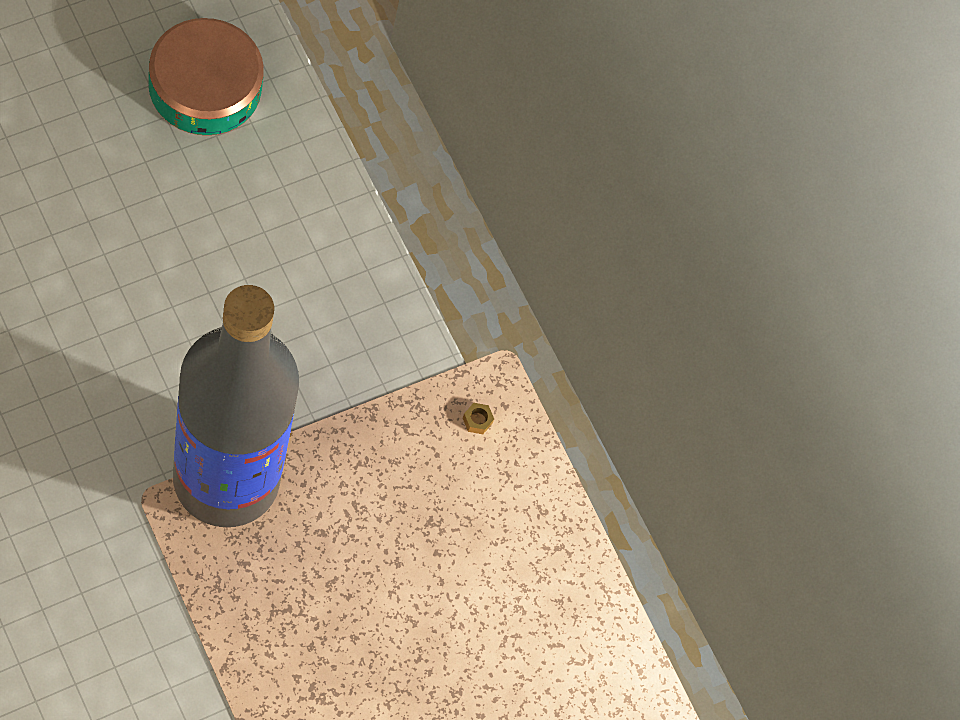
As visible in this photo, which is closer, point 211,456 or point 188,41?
point 211,456

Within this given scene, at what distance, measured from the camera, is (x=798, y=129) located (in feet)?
6.438

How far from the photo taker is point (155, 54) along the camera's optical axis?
5.916 ft

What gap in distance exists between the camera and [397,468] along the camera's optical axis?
174.2cm

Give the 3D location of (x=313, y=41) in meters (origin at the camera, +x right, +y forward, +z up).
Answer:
(-0.194, 2.836, 0.371)

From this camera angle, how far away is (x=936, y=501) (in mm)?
1987

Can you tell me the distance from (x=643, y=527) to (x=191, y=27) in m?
1.031

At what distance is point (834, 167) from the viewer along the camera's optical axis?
193.0 cm

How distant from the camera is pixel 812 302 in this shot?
2061 mm

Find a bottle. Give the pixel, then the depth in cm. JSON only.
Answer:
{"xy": [234, 414], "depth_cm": 152.4}

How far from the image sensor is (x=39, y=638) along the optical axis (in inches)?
65.37

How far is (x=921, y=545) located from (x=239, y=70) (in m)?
0.705

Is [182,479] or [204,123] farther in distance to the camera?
[204,123]

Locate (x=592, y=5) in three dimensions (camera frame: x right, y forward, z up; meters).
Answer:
(0.104, 2.255, 0.329)

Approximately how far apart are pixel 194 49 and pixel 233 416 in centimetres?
39.4

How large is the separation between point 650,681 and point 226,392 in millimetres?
397

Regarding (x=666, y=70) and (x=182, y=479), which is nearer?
(x=182, y=479)

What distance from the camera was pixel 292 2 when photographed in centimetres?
285.2
